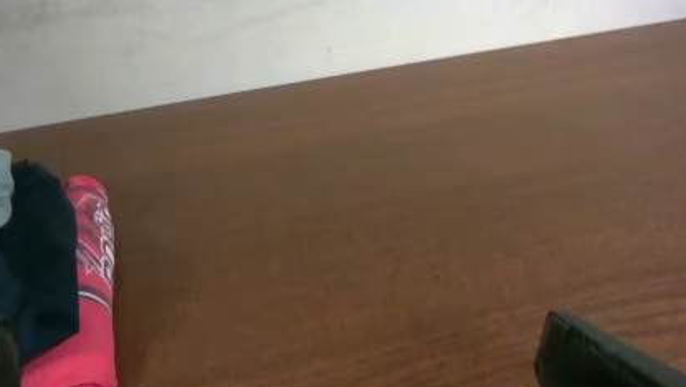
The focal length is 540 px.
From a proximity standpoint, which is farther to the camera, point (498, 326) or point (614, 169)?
point (614, 169)

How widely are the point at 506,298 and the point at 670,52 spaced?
44.6 cm

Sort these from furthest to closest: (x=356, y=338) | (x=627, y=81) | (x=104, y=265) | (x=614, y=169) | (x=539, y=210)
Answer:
1. (x=627, y=81)
2. (x=614, y=169)
3. (x=539, y=210)
4. (x=104, y=265)
5. (x=356, y=338)

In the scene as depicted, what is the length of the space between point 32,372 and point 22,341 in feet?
0.081

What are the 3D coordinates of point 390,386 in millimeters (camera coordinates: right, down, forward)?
(23, 98, 286)

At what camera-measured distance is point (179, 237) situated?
1.290 ft

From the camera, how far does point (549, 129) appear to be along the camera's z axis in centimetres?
49.4

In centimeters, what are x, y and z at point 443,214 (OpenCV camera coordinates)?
(7.1, 1.4, 40.2)

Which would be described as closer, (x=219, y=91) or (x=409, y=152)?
(x=409, y=152)

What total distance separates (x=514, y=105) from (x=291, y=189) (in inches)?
9.63

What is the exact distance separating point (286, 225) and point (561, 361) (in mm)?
314

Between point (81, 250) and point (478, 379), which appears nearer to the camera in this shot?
point (478, 379)

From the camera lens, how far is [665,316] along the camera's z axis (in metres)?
0.317

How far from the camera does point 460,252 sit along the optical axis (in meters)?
0.367

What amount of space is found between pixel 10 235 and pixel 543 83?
505 millimetres

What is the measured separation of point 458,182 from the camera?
43.3cm

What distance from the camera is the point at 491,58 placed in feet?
2.086

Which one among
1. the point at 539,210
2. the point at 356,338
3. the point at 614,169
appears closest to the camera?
the point at 356,338

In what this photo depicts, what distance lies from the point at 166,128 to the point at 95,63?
0.113 meters

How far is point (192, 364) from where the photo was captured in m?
0.300

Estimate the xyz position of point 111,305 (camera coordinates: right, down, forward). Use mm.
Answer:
(-140, 67, 315)

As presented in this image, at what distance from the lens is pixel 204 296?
1.124ft

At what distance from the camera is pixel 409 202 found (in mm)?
415
